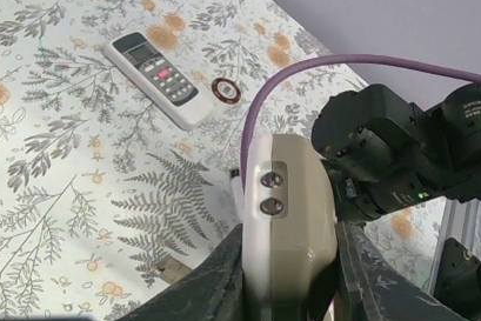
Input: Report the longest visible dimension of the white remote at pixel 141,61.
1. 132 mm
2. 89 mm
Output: 1
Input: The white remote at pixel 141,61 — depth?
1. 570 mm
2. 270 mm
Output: 1
